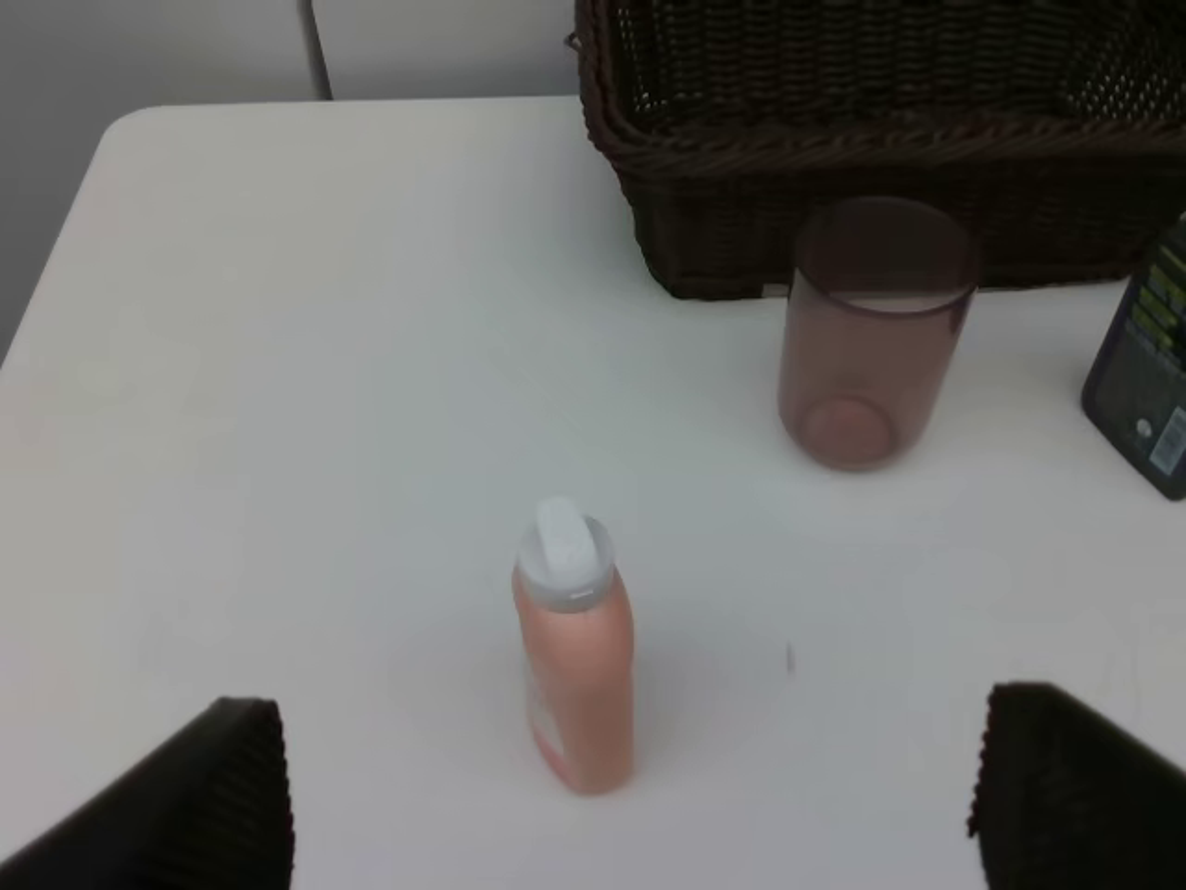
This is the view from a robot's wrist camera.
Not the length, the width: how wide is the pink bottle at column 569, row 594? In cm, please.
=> 3.2 cm
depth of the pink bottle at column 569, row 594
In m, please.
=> 0.311 m
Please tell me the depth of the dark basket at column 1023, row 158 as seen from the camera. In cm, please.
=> 45.7 cm
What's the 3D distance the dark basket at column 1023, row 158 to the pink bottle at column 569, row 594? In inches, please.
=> 11.0 in
